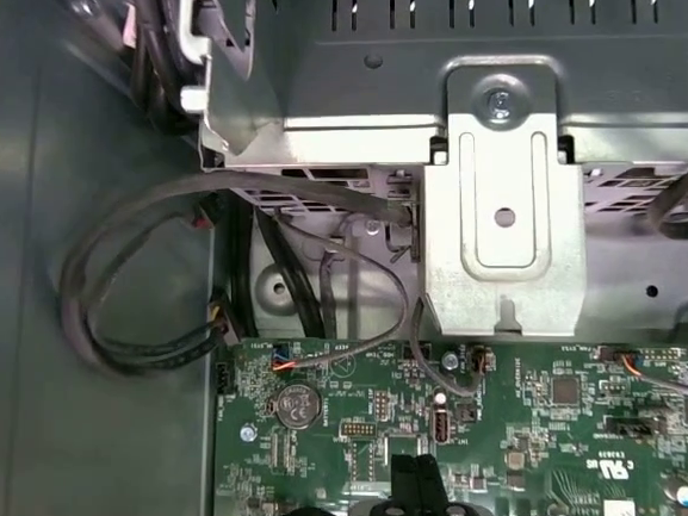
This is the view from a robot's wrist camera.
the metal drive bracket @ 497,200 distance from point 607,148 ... 3.9 centimetres
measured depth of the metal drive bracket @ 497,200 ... 13.8 centimetres
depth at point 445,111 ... 14.3 centimetres
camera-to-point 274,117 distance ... 14.5 centimetres
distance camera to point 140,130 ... 16.8 centimetres
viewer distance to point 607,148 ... 14.1 centimetres
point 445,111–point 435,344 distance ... 11.6 centimetres
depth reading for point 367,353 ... 22.3 centimetres
